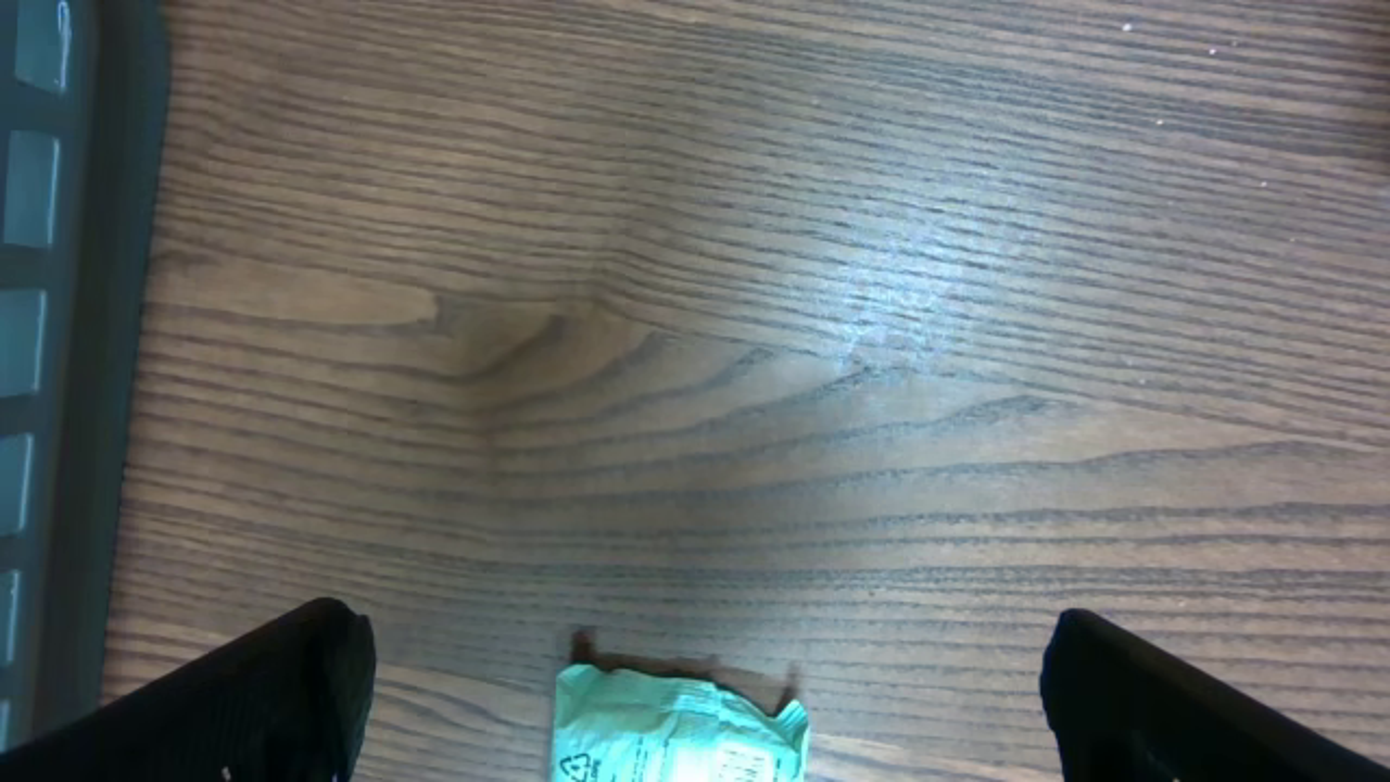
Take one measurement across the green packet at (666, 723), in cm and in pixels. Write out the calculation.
Real size ≈ 7.6 cm
Opposite edges: (554, 723), (806, 723)
Apparent size = 806 − 554 = 252 px
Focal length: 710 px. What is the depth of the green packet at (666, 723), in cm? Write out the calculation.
Distance = focal length × real size / apparent size = 710 × 7.6 / 252 = 21.4 cm
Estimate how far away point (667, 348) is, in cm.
21.4
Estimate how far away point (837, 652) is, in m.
0.223
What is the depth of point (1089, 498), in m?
0.215
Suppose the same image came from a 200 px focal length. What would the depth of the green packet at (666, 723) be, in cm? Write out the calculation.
Distance = focal length × real size / apparent size = 200 × 7.6 / 252 = 6.0 cm
